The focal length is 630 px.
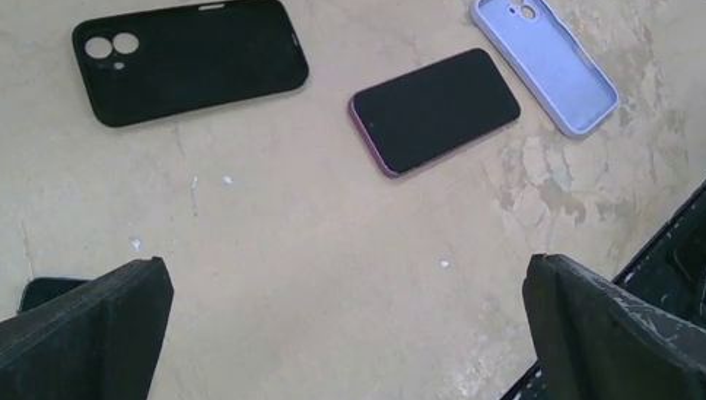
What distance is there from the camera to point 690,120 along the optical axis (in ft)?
1.955

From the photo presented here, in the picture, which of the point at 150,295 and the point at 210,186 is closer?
the point at 150,295

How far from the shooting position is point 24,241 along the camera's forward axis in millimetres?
369

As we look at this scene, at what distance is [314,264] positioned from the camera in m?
0.423

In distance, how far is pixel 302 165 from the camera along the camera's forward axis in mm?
442

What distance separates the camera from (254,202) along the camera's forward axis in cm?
42.2

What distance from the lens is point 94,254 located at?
0.379 metres

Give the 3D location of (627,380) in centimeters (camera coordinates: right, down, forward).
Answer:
(4.1, 2.7, 9.3)

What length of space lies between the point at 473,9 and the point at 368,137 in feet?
0.561

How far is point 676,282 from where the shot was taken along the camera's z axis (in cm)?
51.8

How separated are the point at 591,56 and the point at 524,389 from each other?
1.043ft

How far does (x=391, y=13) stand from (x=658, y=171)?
0.928ft

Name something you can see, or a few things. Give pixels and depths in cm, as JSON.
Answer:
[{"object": "silver-edged phone", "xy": [436, 113], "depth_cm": 48.6}]

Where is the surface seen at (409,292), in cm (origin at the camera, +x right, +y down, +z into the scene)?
(3.9, 6.4, 43.9)

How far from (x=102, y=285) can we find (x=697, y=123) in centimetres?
62.1

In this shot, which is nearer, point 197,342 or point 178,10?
point 197,342

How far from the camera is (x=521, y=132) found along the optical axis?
518 millimetres

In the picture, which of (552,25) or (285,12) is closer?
(285,12)
